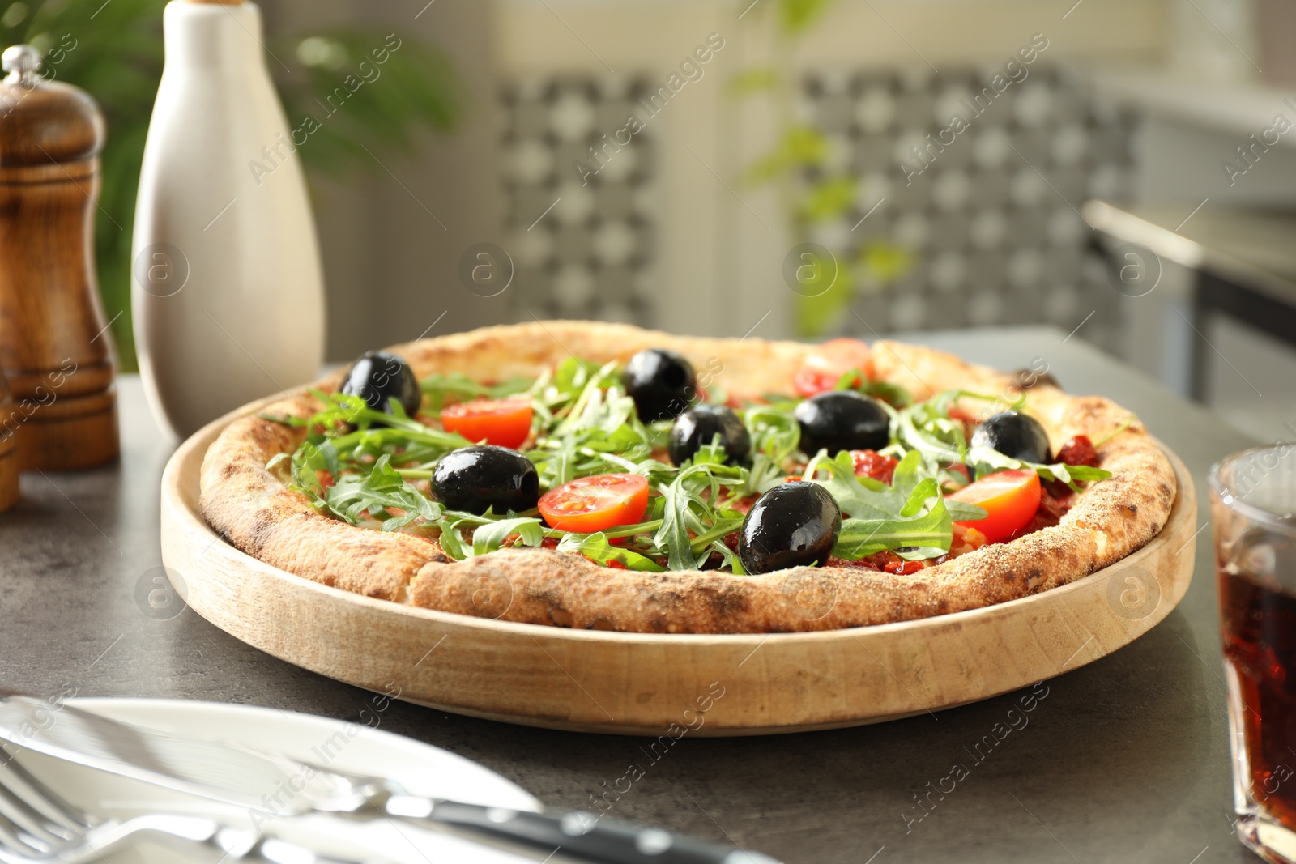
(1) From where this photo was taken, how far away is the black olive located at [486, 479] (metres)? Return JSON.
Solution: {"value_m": 0.585}
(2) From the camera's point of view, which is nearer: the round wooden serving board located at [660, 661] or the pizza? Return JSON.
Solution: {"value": "round wooden serving board"}
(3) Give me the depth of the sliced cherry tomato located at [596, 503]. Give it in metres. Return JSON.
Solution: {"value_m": 0.576}
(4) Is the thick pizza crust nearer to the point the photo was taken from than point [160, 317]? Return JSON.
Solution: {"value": true}
